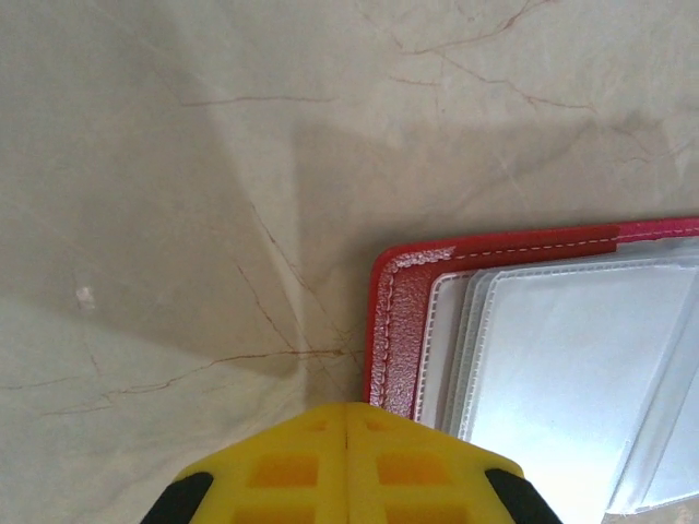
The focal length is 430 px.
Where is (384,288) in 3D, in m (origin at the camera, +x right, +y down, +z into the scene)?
(0.008, 0.005, 0.087)

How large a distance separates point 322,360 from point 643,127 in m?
0.084

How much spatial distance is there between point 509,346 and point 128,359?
82 mm

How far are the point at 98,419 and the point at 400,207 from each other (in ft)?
0.240

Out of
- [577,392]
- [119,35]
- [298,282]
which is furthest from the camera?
[577,392]

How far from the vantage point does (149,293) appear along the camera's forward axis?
3.03 inches

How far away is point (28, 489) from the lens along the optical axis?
87mm

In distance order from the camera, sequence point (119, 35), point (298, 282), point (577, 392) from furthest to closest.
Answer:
point (577, 392), point (298, 282), point (119, 35)

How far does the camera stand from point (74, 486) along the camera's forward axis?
90 millimetres

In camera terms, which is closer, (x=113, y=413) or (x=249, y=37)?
(x=249, y=37)

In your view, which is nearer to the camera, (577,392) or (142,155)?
(142,155)

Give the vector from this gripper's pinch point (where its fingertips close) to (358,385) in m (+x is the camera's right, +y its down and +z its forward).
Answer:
(0.003, -0.007, 0.006)

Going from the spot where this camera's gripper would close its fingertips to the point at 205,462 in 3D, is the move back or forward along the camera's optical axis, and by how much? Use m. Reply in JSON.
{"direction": "back", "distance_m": 0.026}

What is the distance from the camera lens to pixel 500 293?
0.303 ft

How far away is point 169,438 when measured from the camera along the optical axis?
0.091m

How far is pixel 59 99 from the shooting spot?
0.203 ft

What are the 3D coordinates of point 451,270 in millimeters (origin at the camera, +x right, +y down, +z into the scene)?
(22, 1, 89)

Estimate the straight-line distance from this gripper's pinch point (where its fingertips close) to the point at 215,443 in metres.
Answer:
0.030

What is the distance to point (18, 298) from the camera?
7.2 cm

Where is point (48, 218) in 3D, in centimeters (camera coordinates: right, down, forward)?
(-4.7, -0.7, 6.8)

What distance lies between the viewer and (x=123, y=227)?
2.81 inches

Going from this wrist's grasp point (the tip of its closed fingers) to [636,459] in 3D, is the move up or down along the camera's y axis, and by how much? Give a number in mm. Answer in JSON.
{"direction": "down", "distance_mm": 28}

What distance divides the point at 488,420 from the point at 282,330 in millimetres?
59

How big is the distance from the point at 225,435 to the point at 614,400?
106mm

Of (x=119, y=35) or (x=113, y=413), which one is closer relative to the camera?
(x=119, y=35)

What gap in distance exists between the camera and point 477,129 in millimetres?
80

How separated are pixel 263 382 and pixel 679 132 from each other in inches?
4.13
